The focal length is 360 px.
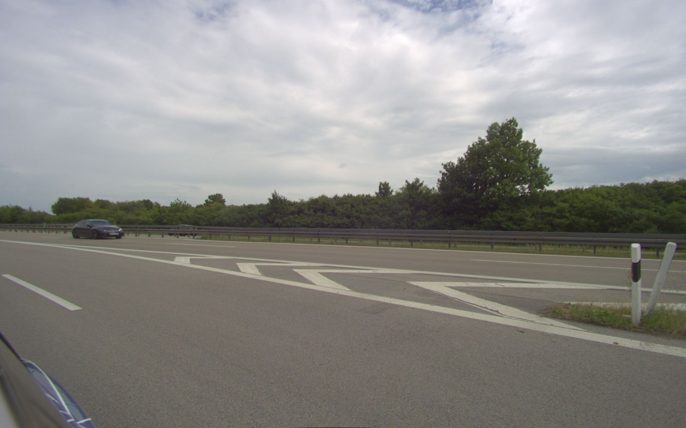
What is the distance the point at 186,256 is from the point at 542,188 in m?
34.2

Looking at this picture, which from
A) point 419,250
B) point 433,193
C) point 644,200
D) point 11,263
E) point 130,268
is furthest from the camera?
point 433,193

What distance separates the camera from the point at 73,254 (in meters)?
15.6

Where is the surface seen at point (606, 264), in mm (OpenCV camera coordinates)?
(8547, 1602, 11325)

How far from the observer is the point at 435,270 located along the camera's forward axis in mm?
9742

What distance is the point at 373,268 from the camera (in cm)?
1042

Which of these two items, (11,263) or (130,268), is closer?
(130,268)

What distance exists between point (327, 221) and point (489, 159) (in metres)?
19.4

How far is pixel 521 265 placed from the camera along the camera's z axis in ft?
36.0

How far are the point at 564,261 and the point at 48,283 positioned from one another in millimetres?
15087

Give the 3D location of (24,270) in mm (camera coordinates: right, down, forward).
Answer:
(-9221, 1668, 10502)

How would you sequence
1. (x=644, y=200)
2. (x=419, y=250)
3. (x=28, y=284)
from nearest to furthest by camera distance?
(x=28, y=284), (x=419, y=250), (x=644, y=200)

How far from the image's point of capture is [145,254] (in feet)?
50.4

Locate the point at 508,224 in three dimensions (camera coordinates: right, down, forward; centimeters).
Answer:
(1631, 114, 3406)

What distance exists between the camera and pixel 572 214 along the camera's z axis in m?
31.6

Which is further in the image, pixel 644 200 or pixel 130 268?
pixel 644 200

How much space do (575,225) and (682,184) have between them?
9.65 metres

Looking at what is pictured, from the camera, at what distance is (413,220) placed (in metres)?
40.4

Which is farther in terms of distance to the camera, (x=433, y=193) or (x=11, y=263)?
(x=433, y=193)

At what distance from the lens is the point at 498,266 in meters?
10.8

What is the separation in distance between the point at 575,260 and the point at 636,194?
23.4m

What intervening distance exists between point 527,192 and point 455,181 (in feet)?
22.7

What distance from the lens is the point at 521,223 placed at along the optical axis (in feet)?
109
